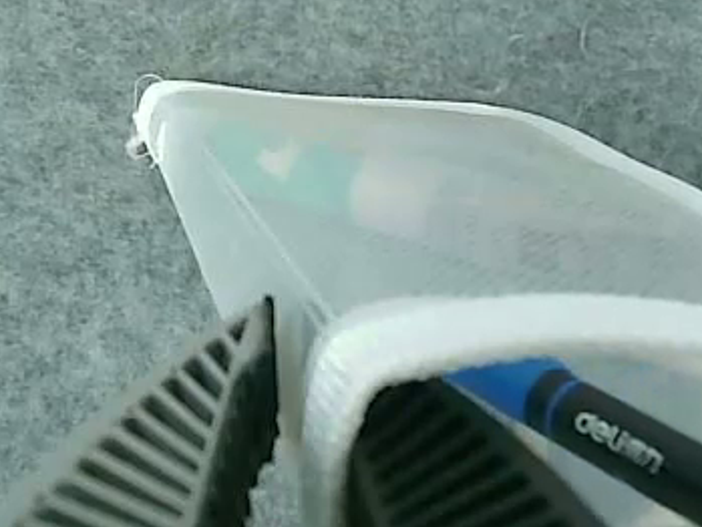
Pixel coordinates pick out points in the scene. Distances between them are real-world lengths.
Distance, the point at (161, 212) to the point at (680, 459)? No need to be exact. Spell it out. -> Two hundred twenty-nine millimetres.
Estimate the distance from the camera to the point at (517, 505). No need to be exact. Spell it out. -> Ninety-two millimetres.
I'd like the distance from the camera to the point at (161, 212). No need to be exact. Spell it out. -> Three hundred fifteen millimetres.
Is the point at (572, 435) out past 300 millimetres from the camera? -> No.
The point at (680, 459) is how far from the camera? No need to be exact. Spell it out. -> One hundred eighteen millimetres.
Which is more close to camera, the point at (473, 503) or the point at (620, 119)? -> The point at (473, 503).
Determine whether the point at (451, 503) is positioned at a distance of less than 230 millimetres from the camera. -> Yes.
